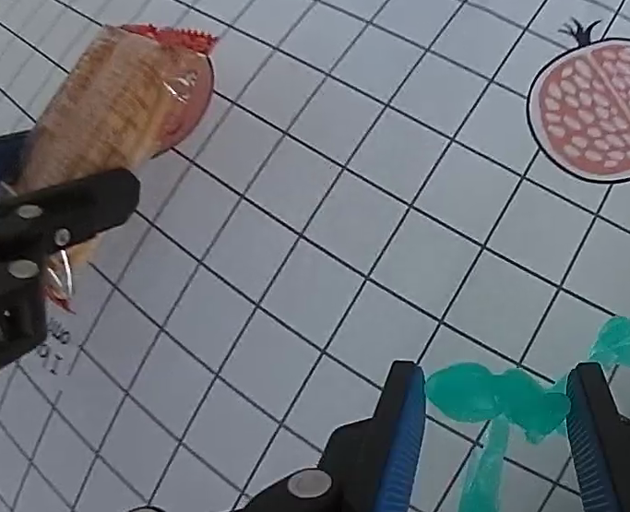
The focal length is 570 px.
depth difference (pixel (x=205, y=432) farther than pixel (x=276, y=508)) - 11.6 centimeters
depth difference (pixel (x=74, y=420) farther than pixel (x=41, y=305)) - 9.7 centimeters
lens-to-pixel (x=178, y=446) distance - 19.6 centimeters
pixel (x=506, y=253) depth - 18.1 centimeters
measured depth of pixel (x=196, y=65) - 18.1 centimeters
